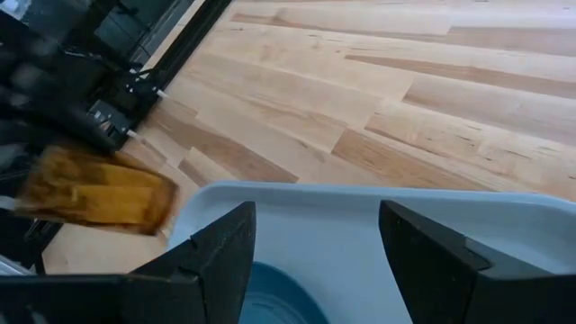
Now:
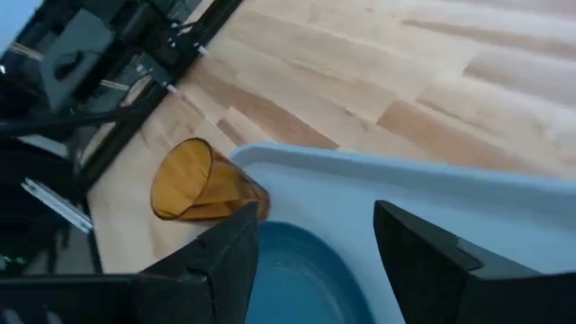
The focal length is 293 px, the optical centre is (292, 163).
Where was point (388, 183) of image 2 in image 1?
[346, 210]
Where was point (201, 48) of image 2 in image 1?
[159, 91]
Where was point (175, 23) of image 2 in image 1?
[132, 69]
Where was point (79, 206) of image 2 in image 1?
[33, 267]
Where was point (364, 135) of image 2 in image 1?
[320, 165]
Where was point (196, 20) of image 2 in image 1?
[154, 65]
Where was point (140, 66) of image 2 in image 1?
[98, 112]
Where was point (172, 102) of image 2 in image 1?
[132, 147]
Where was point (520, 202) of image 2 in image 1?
[464, 216]
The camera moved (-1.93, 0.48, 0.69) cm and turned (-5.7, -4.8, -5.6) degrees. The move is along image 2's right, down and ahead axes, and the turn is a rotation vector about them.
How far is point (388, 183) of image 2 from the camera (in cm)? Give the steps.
In image 1: (346, 210)
Lens distortion: small
Without the rotation = (346, 210) rotated by (5.7, 4.8, 5.6) degrees = (368, 187)
Disparity in x = 368 - 388 = -20 px
Pixels from centre = 368 - 292 = 76 px
Depth = (focal length * move right - pixels from centre * move ahead) / disparity = (293 * (-1.93) - 76 * 0.69) / (-20) = (-565.49 - 52.44) / (-20) = -617.93 / (-20) = 30.9 cm
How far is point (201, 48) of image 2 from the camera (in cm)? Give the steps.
In image 1: (159, 91)
Lens distortion: small
Without the rotation = (159, 91) rotated by (5.7, 4.8, 5.6) degrees = (193, 51)
Disparity in x = 193 - 201 = -8 px, too small to triangulate
Depth ≈ 63.4 cm
